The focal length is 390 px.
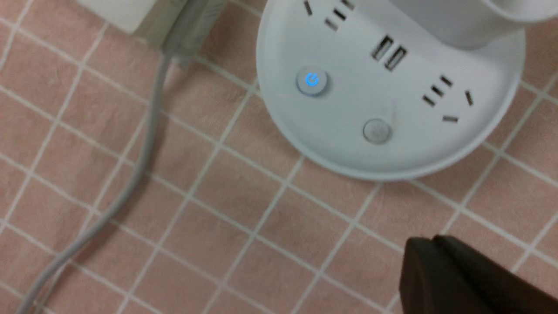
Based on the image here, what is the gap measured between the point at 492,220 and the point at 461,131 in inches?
2.87

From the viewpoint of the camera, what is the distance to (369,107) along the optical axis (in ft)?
0.68

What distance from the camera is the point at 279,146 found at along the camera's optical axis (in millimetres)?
242

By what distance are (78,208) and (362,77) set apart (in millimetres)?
192

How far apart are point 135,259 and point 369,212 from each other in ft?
0.50

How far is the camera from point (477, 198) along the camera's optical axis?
0.790 feet

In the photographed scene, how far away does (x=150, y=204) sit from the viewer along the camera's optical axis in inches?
9.88

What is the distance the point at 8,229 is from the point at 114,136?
9.6 centimetres

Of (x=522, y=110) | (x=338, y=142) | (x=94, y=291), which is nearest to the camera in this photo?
(x=338, y=142)

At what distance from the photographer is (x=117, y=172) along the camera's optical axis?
0.816 ft

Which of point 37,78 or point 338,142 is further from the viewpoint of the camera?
point 37,78

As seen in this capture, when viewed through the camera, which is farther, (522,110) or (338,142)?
(522,110)

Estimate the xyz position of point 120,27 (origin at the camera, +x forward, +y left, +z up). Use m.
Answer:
(0.199, 0.080, 0.067)

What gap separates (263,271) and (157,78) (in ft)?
0.45

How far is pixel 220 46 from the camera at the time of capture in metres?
0.23

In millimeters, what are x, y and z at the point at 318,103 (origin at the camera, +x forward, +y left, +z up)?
(208, -21, 31)

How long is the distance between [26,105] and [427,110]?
9.33 inches

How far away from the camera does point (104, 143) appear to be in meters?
0.25

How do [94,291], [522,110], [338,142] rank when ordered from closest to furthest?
[338,142]
[522,110]
[94,291]

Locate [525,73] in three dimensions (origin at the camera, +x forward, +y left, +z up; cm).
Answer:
(22.9, -14.2, 5.1)

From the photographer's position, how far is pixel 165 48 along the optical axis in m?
0.23

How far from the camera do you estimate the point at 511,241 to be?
0.24m
